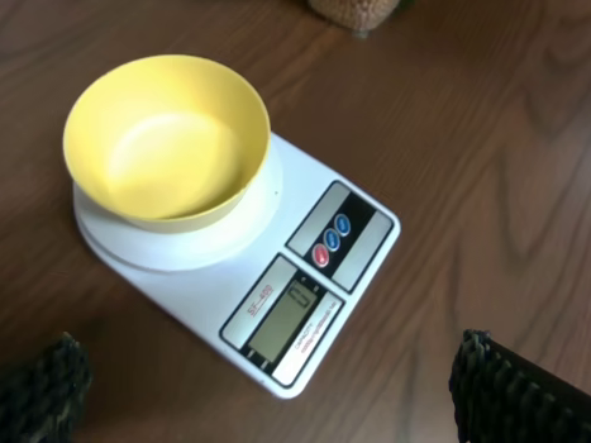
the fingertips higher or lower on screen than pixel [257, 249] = Lower.
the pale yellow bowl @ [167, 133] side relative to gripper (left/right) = Left.
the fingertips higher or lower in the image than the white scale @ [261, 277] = Lower.
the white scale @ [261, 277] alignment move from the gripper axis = 0.8 cm to the left and 8.3 cm down.
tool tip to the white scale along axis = 15.3 cm.
